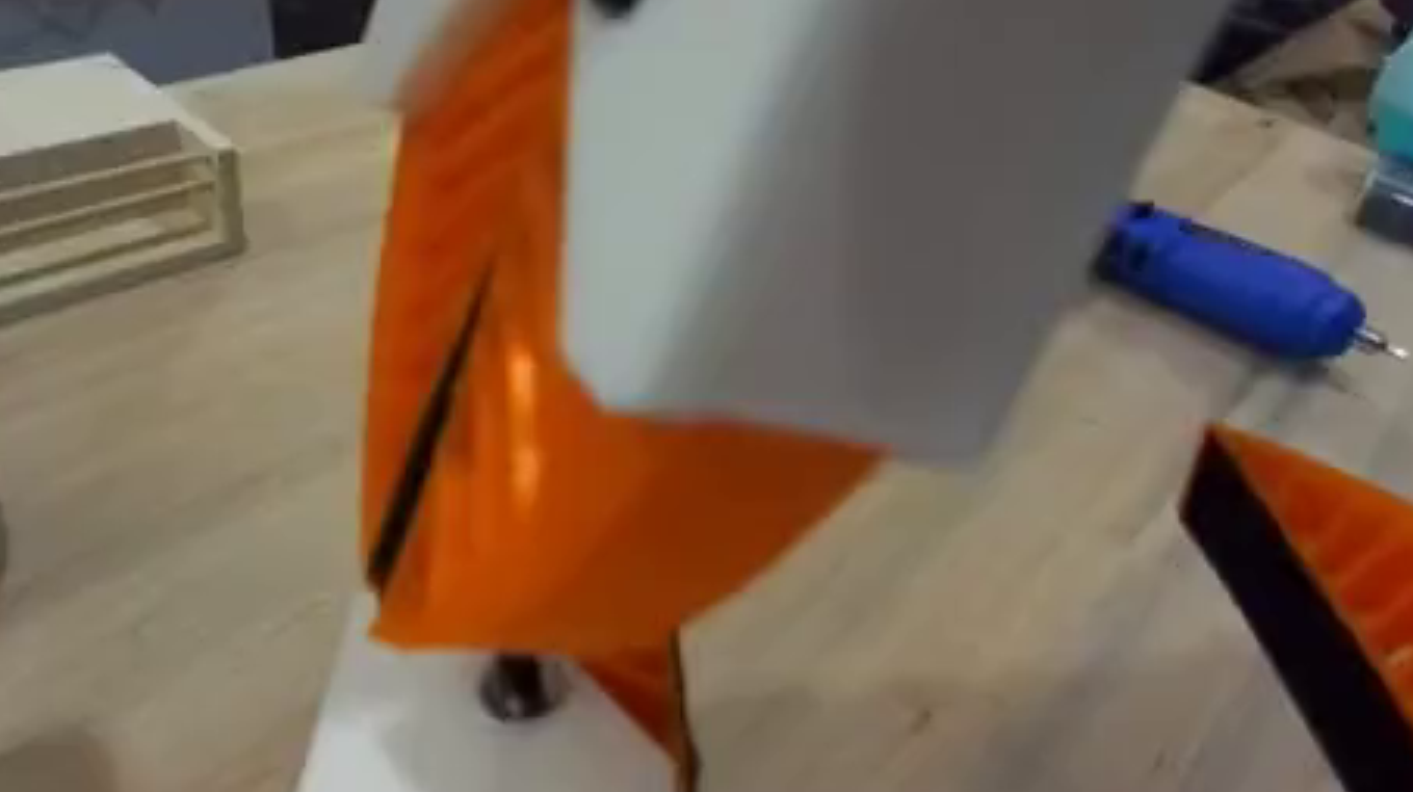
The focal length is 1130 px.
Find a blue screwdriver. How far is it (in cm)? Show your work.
Position in the image: (1264, 297)
Endpoints: (1236, 339), (1275, 254)
Size in pixels = sqrt((1275 - 1236)^2 + (339 - 254)^2) = 94 px
Real size ≈ 4.6 cm
Distance = focal length * real size / size in pixels = 1130 * 4.6 / 94 = 55.3 cm
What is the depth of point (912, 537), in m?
0.427
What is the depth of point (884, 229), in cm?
8.4
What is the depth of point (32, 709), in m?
0.315
